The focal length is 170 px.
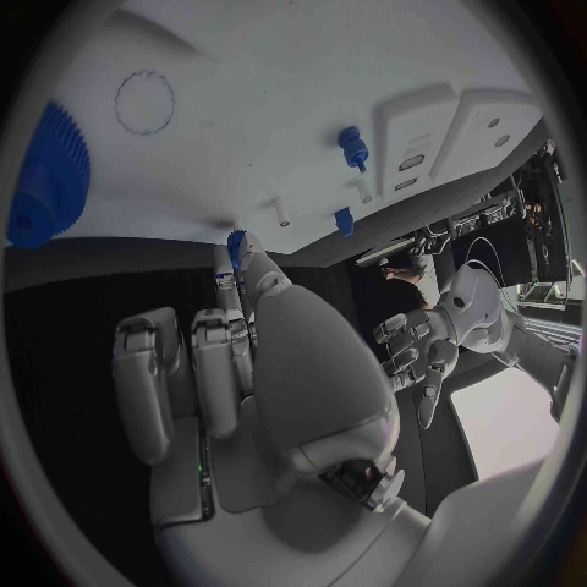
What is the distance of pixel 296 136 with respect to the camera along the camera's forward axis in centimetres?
7.2

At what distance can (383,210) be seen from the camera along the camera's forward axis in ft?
0.758

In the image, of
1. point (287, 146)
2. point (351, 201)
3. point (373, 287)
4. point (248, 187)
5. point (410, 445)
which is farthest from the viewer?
point (373, 287)

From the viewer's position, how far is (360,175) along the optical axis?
12.0 centimetres

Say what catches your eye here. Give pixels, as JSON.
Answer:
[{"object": "board", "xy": [245, 110]}, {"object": "blue gear", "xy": [49, 171]}]

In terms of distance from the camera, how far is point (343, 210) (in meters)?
0.176

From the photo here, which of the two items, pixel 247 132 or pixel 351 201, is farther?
pixel 351 201

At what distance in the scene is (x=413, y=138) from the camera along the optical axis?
0.071 metres

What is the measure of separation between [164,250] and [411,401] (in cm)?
295.1

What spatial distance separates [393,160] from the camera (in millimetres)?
93

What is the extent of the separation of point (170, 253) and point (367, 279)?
276.7 centimetres

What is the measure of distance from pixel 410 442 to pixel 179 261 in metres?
2.396

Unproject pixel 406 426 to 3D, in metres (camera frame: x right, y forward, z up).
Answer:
(1.521, 1.533, -1.375)

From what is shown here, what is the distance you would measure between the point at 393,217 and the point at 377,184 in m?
0.181

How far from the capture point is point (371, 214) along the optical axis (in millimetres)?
233

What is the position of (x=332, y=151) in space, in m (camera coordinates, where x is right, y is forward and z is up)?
(0.027, 0.088, 0.074)

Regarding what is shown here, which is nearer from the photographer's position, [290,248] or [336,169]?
[336,169]

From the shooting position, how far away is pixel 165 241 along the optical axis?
114 millimetres
